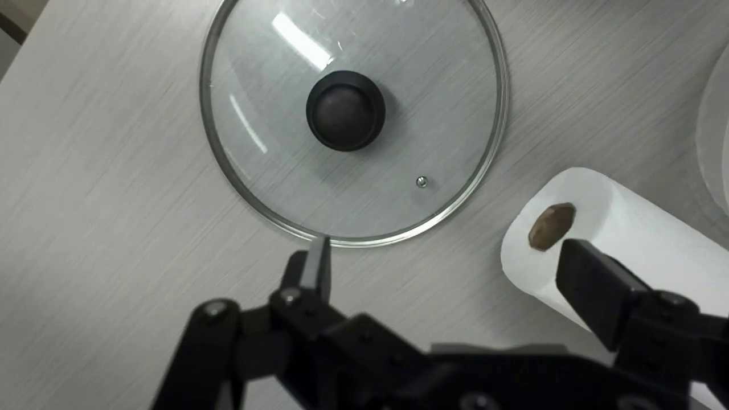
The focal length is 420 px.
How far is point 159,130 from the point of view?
35.8cm

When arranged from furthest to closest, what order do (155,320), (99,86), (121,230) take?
(155,320)
(121,230)
(99,86)

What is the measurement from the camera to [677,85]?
1.056 ft

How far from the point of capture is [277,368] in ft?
0.375

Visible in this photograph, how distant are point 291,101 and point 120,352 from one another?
1.090 feet

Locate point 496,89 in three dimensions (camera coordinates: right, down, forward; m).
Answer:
(0.105, -0.092, 0.332)

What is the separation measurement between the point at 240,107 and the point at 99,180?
5.91 inches

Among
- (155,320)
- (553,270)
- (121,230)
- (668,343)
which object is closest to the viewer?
(668,343)

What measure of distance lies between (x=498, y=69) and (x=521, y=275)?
0.522ft

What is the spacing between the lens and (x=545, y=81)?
1.075ft

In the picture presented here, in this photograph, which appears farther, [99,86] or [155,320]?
[155,320]

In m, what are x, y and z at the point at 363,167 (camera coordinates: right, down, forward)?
(0.000, -0.033, 0.361)

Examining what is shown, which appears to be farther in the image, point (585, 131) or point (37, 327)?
point (37, 327)

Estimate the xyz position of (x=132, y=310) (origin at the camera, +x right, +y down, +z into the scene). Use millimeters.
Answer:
(-236, 107, 427)

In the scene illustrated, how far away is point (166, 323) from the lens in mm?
432

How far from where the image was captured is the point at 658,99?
32.6cm

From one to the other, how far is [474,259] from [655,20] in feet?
0.760

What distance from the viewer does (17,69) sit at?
1.138 feet

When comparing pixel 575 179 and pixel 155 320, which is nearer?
pixel 575 179

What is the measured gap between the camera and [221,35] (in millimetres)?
329

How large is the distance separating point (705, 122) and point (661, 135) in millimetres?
29

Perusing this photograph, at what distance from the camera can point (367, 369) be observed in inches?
3.27

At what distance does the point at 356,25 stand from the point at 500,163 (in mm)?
162
